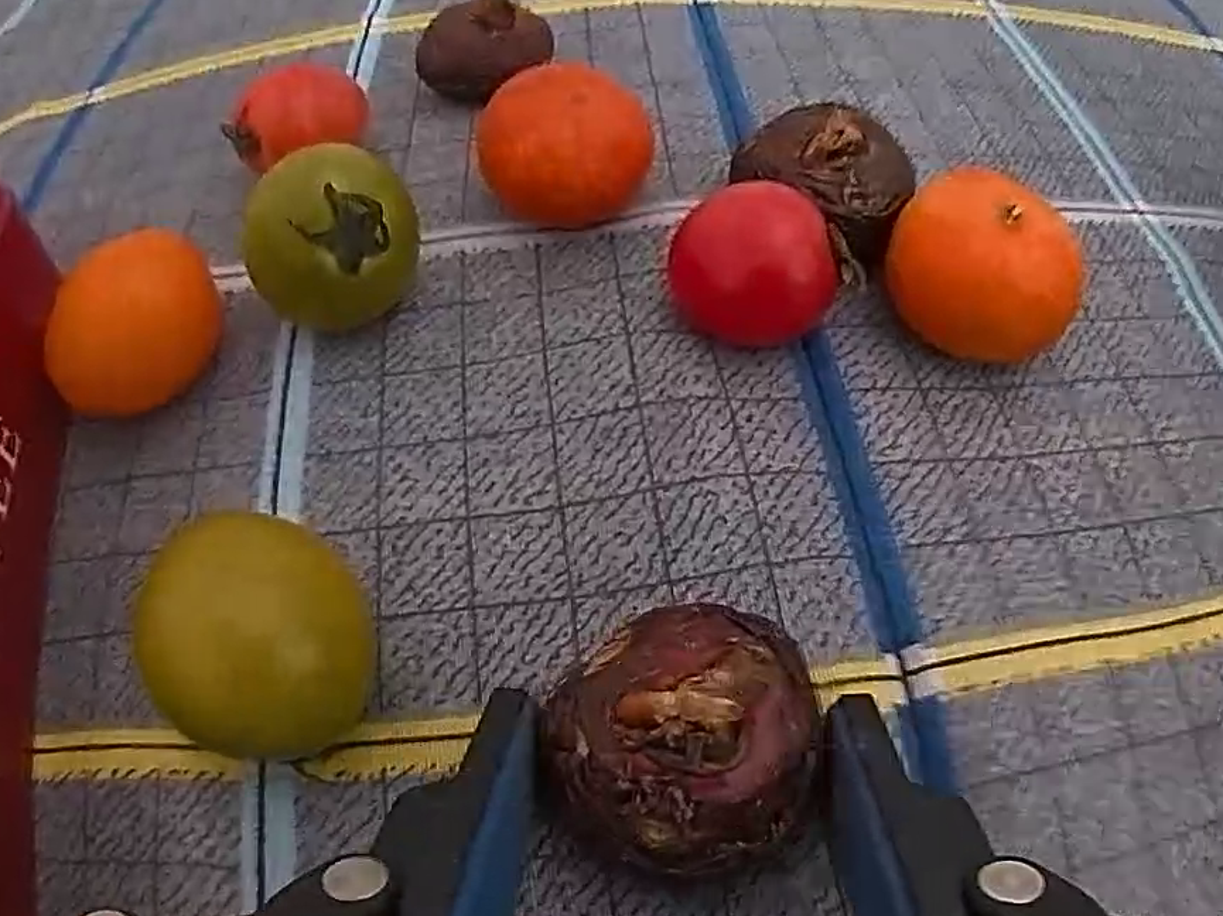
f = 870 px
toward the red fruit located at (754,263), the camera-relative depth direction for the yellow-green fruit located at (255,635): farther
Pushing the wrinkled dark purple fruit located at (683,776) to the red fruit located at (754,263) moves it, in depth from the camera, farther
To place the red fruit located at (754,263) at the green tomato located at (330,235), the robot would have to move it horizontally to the left in the image.
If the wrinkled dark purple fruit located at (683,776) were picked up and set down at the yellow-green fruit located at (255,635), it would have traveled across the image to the left.
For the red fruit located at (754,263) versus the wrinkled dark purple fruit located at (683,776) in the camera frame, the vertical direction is up.
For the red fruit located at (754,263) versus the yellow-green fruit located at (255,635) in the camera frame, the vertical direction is up.
